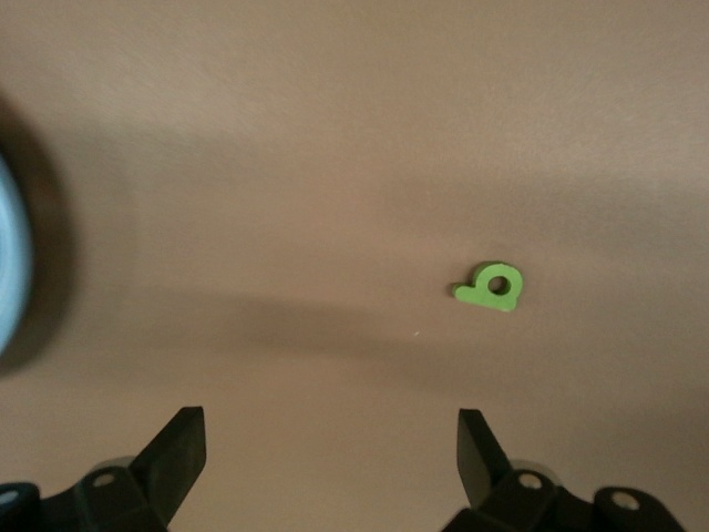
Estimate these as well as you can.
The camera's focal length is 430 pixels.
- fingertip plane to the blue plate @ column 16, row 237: 50 millimetres
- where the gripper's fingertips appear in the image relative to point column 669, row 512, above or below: Above
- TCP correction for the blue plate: Left by 157 millimetres; up by 74 millimetres
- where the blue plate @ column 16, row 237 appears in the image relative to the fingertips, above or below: Above
